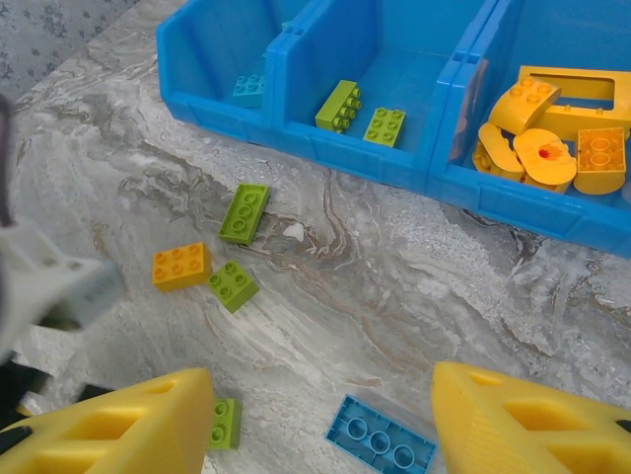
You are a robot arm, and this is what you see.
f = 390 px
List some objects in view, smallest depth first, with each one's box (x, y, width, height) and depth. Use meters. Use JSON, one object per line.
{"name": "blue toy brick", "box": [325, 395, 112, 79], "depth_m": 0.241}
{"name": "green toy brick", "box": [207, 399, 36, 51], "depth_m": 0.261}
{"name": "orange toy brick", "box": [574, 127, 52, 68], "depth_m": 0.314}
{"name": "orange toy brick", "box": [513, 128, 64, 65], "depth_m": 0.315}
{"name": "green toy brick", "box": [207, 261, 52, 52], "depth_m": 0.322}
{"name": "orange toy brick", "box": [489, 76, 72, 59], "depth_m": 0.325}
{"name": "orange toy brick", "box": [472, 122, 53, 60], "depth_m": 0.328}
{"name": "orange toy brick", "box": [153, 242, 59, 49], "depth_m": 0.336}
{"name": "orange toy brick", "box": [520, 66, 111, 75], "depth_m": 0.345}
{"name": "green toy brick", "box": [219, 184, 51, 61], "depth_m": 0.369}
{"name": "green toy brick", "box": [364, 108, 41, 39], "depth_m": 0.384}
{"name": "green toy brick", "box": [316, 80, 46, 53], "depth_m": 0.395}
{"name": "blue toy brick", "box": [233, 75, 31, 33], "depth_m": 0.454}
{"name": "blue plastic bin", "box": [157, 0, 474, 257], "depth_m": 0.502}

